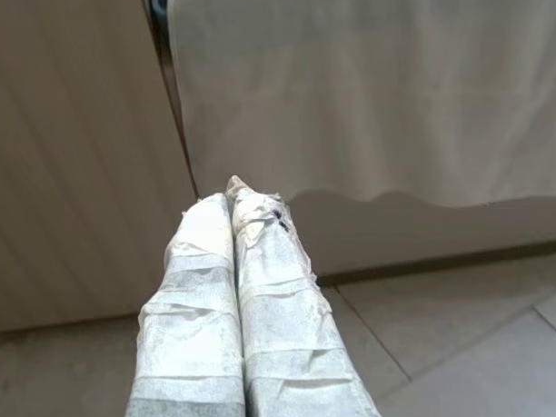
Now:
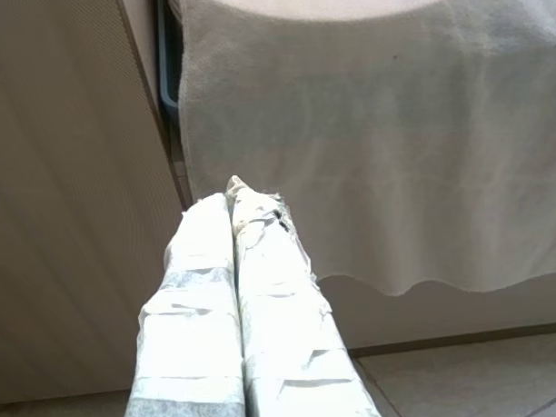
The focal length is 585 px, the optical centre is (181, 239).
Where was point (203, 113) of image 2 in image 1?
[188, 21]
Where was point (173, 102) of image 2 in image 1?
[163, 10]
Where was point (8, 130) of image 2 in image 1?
[24, 28]
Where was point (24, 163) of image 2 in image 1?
[37, 61]
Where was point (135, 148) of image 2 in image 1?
[131, 47]
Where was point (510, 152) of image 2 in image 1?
[453, 58]
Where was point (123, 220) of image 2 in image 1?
[120, 121]
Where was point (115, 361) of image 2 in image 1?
[114, 280]
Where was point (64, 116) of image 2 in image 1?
[72, 14]
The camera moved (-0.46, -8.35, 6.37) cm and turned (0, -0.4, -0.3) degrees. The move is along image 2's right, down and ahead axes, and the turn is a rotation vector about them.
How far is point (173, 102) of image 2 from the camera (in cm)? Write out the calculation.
Match in image 1: (163, 10)
Lens distortion: small
Corrected for the turn = (163, 10) rotated by (0, 0.4, 0.3) degrees = (168, 10)
Disparity in y = 10 - 102 = -92 px
Pixels from centre = 10 - 239 = -229 px
Depth = (focal length · move down - pixels from centre · move ahead) / disparity = (585 · (-8.35) - (-229) · 6.37) / (-92) = (-4884.75 - (-1458.73)) / (-92) = -3426.02 / (-92) = 37.2 cm
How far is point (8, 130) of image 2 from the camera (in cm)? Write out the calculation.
Match in image 1: (24, 28)
Lens distortion: small
Corrected for the turn = (24, 28) rotated by (0, 0.4, 0.3) degrees = (29, 28)
Disparity in y = 28 - 130 = -102 px
Pixels from centre = 28 - 239 = -211 px
Depth = (focal length · move down - pixels from centre · move ahead) / disparity = (585 · (-8.35) - (-211) · 6.37) / (-102) = (-4884.75 - (-1344.07)) / (-102) = -3540.68 / (-102) = 34.7 cm
